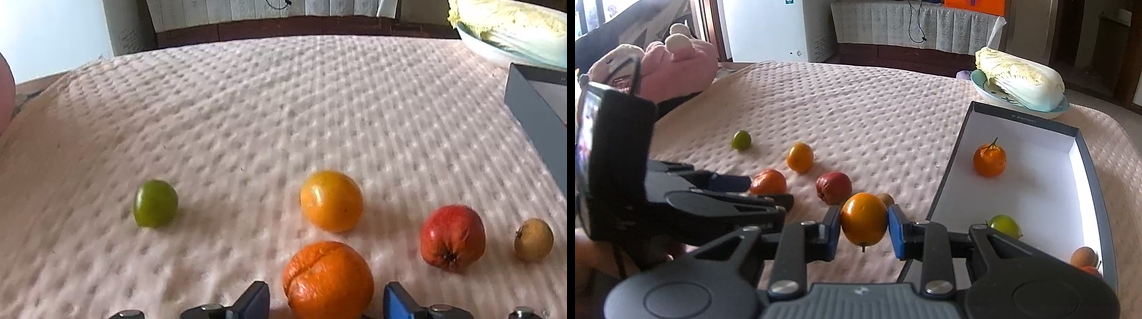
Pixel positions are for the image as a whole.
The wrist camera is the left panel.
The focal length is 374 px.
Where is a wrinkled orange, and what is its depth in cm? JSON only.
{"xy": [328, 285], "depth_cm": 14.6}
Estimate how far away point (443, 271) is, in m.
0.187
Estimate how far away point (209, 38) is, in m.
1.638
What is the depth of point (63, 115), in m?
0.332
